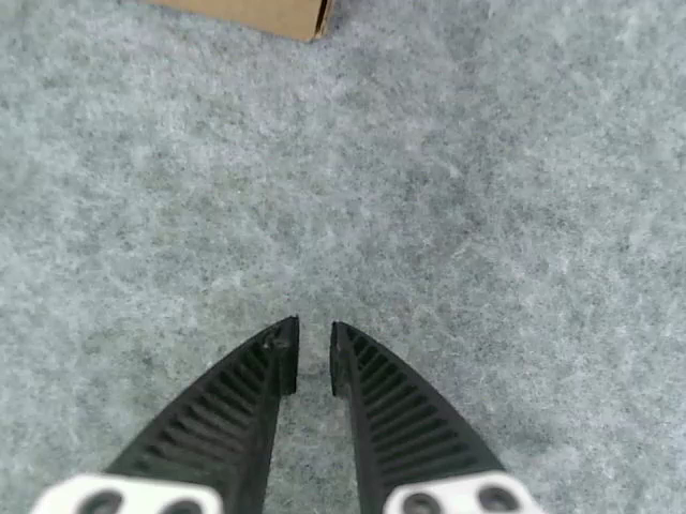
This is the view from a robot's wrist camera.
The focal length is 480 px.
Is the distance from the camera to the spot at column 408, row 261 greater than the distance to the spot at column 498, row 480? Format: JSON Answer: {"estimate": true}
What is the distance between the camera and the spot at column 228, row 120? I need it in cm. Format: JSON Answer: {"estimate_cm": 13.9}
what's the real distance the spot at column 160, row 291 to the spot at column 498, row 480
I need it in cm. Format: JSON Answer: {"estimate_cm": 9.8}
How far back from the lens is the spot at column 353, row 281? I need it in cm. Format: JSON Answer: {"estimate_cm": 14.1}
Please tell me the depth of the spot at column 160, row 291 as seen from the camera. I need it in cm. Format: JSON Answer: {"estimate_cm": 13.3}
